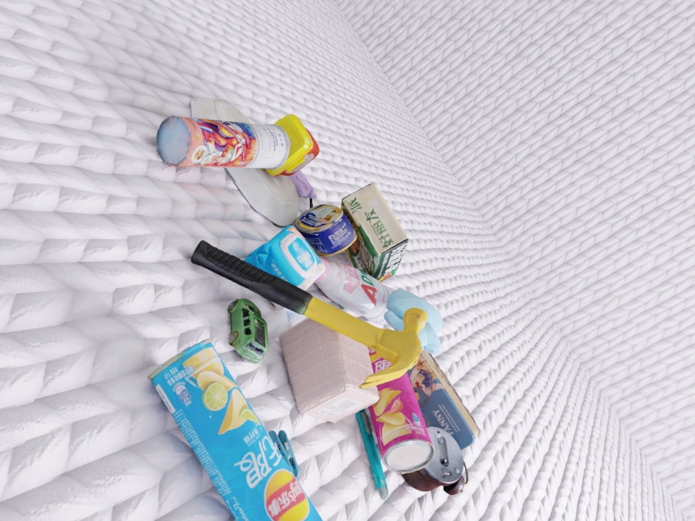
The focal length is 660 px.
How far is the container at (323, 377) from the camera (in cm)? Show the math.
Edge pixels: (307, 319), (336, 422)
Physical span across the view ≈ 13.6 cm
Span in the image = √((336 - 307)² + (422 - 319)²) = 107 px
Depth = focal length · physical span / span in the image = 660 · 13.6 / 107 = 83.9 cm
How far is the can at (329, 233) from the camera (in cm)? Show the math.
Edge pixels: (310, 208), (344, 250)
Physical span across the view ≈ 8.8 cm
Span in the image = √((344 - 310)² + (250 - 208)²) = 54 px
Depth = focal length · physical span / span in the image = 660 · 8.8 / 54 = 107.6 cm
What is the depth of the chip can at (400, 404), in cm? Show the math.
Edge pixels: (373, 350), (409, 473)
Physical span across the view ≈ 18.0 cm
Span in the image = √((409 - 373)² + (473 - 350)²) = 128 px
Depth = focal length · physical span / span in the image = 660 · 18.0 / 128 = 92.8 cm
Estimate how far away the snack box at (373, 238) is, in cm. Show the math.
Edge pixels: (347, 195), (394, 275)
Physical span across the view ≈ 15.9 cm
Span in the image = √((394 - 347)² + (275 - 195)²) = 93 px
Depth = focal length · physical span / span in the image = 660 · 15.9 / 93 = 112.8 cm
